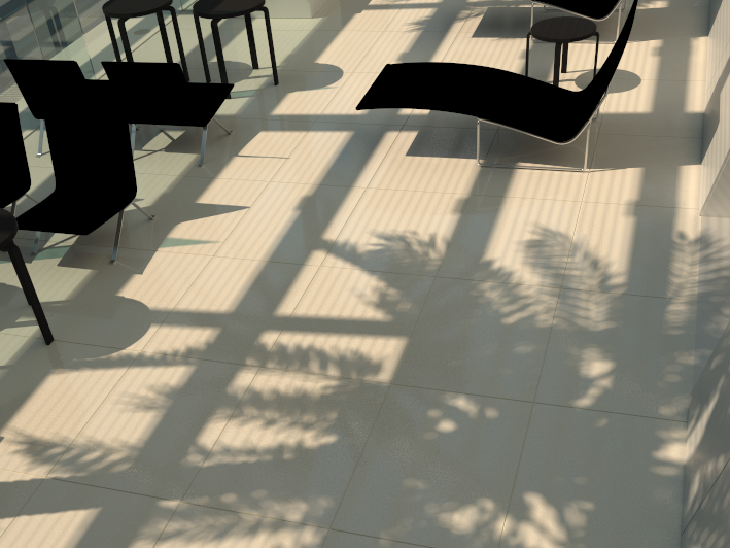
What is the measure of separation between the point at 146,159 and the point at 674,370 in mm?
4907

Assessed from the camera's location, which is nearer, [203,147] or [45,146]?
[203,147]

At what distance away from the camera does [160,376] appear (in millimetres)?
5409

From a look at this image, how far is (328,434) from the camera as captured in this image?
4.86 meters

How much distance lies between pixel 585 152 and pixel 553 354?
2286 mm

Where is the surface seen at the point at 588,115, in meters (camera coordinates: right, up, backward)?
(1.63, 1.13, -6.87)

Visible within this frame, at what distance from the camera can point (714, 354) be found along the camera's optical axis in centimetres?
465

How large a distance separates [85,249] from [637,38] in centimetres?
577

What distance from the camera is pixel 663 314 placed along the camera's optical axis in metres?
5.53

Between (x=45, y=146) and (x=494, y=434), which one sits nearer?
(x=494, y=434)

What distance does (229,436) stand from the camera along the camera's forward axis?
4.90 m

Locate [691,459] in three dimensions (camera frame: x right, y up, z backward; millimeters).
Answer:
(1604, -911, -4369)

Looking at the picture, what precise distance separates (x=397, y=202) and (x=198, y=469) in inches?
118

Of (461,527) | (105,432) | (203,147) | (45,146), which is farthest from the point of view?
(45,146)

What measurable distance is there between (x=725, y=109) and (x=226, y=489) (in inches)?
182

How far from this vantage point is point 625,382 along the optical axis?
5.03m

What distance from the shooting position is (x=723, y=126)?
6661mm

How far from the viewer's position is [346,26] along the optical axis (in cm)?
1038

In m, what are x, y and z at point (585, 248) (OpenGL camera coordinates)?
(1.49, 0.16, -6.22)

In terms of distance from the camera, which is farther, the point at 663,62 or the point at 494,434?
the point at 663,62

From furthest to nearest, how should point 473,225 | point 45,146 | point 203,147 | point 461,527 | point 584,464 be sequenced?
1. point 45,146
2. point 203,147
3. point 473,225
4. point 584,464
5. point 461,527

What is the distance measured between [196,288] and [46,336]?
104 cm

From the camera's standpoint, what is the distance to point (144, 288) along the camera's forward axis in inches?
246
